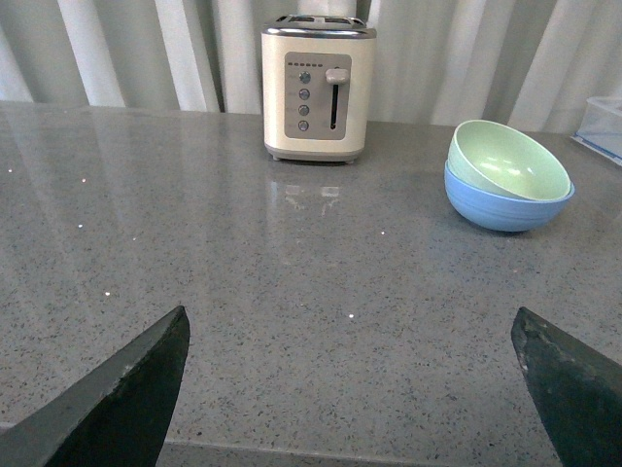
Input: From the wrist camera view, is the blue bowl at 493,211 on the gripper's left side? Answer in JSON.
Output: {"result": false}
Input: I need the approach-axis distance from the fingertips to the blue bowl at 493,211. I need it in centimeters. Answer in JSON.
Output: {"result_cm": 27.5}
